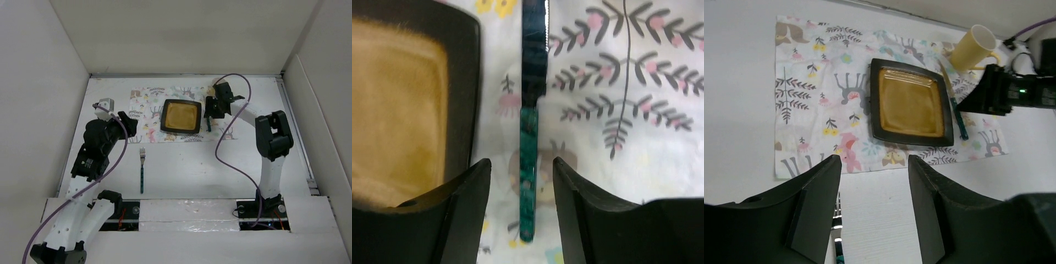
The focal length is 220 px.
[request] Would the gripper have to move left or right to meet the placemat at pixel x=808, y=99?
[reply] left
[request] What's the z-distance of the placemat at pixel x=808, y=99 from the camera (cm)?
[reply] About 41.3 centimeters from the camera.
